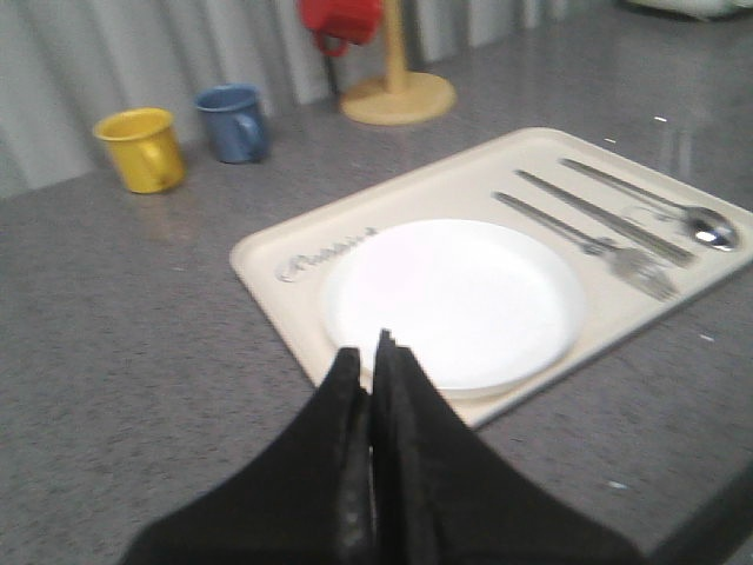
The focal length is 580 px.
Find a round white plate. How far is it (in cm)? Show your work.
Position in the image: (482, 300)
Endpoints: (334, 265), (572, 342)
Apparent size = sqrt((572 - 334)^2 + (342 - 265)^2) = 250 px
True size: about 18.3 cm
Depth = focal length * true size / apparent size = 580 * 18.3 / 250 = 42.5 cm
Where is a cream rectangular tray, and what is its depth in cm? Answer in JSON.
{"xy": [284, 261], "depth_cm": 49.5}
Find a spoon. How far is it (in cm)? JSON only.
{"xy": [707, 226], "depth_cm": 46.8}
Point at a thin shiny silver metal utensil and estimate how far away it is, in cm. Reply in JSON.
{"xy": [631, 264], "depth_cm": 44.4}
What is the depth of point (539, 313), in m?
0.404
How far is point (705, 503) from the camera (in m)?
0.292
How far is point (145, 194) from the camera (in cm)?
62.7
